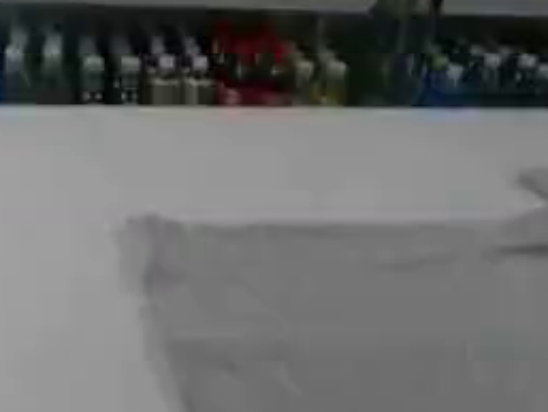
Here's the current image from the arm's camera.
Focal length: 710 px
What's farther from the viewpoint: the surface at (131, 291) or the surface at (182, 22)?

I think the surface at (182, 22).

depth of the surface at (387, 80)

Around 147.6 cm.

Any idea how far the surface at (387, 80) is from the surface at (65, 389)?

Looks like 123.2 cm.

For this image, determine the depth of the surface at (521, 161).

Maybe 66.9 cm.

